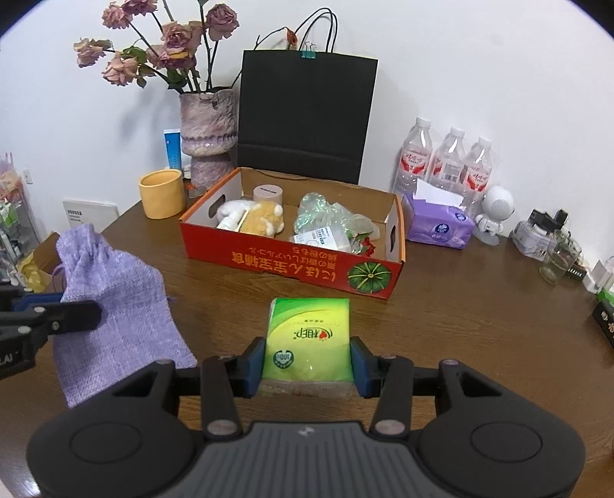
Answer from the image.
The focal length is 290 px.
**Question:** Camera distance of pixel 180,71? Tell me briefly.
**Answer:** About 17.1 inches from the camera.

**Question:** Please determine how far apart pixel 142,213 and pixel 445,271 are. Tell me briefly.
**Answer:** ~24.4 inches

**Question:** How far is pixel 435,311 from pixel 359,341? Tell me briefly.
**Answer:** About 12.1 inches.

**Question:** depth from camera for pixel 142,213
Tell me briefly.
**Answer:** Close to 21.1 inches.

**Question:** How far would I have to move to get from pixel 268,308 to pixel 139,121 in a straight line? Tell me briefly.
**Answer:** Estimated: 27.8 inches.

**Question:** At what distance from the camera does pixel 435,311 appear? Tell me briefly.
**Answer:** 15.4 inches from the camera.

